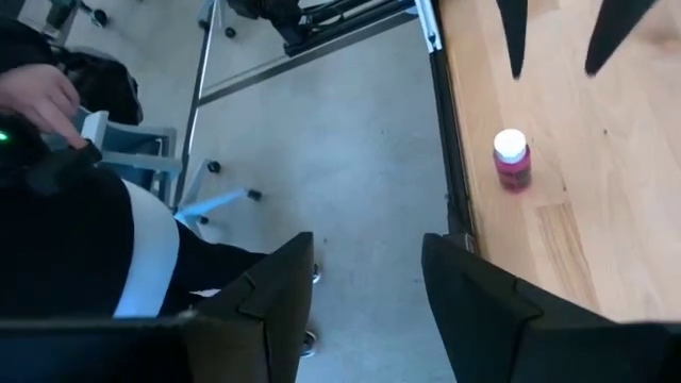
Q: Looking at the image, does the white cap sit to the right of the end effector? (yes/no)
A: yes
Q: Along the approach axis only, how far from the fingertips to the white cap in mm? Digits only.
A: 222
